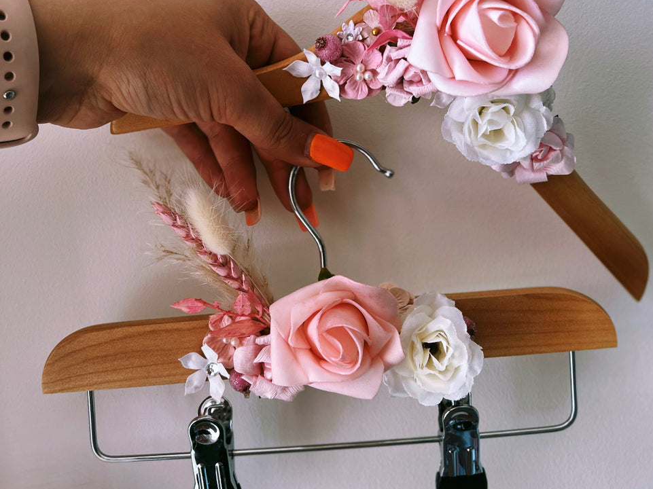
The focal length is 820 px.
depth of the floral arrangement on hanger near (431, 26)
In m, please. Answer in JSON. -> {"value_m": 0.314}
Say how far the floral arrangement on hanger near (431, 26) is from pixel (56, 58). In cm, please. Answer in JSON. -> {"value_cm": 15.9}
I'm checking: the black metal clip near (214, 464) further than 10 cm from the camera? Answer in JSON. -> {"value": true}
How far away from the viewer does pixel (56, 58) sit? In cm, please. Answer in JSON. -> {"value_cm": 34.5}
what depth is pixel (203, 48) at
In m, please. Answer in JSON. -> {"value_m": 0.347}
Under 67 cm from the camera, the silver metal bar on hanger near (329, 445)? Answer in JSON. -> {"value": true}
